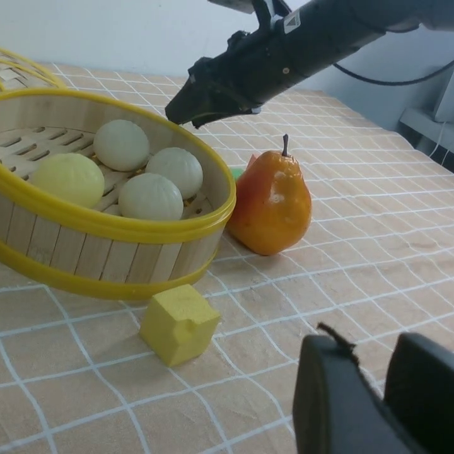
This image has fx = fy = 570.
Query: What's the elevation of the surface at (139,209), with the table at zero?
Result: 1.8 inches
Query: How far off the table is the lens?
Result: 9.9 inches
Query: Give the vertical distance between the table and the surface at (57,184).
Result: 2.0 inches
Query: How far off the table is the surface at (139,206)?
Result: 1.9 inches
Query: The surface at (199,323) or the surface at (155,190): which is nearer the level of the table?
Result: the surface at (199,323)
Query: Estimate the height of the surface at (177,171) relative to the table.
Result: 2.3 inches
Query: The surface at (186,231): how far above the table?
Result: 2.3 inches
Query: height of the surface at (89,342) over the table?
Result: 0.0 inches
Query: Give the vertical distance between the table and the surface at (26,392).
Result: 0.0 inches
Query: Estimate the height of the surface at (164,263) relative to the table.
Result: 1.2 inches
